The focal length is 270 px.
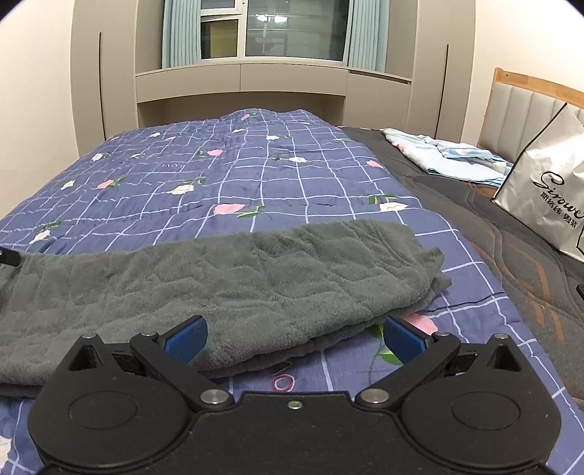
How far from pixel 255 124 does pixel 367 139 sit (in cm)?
44.2

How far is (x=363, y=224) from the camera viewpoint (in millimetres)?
278

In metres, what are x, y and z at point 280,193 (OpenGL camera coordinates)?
(-0.024, 0.093, -0.428)

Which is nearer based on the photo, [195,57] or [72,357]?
[72,357]

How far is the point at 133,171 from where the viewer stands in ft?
1.806

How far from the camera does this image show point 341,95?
61.09 inches

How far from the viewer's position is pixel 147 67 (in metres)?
1.393

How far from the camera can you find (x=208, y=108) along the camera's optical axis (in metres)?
1.622

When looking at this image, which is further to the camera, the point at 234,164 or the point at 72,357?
the point at 234,164

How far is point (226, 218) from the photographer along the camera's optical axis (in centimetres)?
35.1

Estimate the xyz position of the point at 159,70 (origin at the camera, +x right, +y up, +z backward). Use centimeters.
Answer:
(-85.7, 113.7, -127.5)

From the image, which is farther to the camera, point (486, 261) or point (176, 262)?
point (486, 261)

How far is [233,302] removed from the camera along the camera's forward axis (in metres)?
0.215

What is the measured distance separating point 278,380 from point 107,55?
2.049 metres

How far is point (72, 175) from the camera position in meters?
0.556

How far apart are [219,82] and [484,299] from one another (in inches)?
68.15

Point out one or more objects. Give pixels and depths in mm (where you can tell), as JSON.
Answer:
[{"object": "dark quilted mat", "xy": [511, 234], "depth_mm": 452}, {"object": "window", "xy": [292, 29]}, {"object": "white shopping bag", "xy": [547, 183]}, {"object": "padded headboard", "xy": [529, 109]}]

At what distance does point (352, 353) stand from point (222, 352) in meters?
0.095
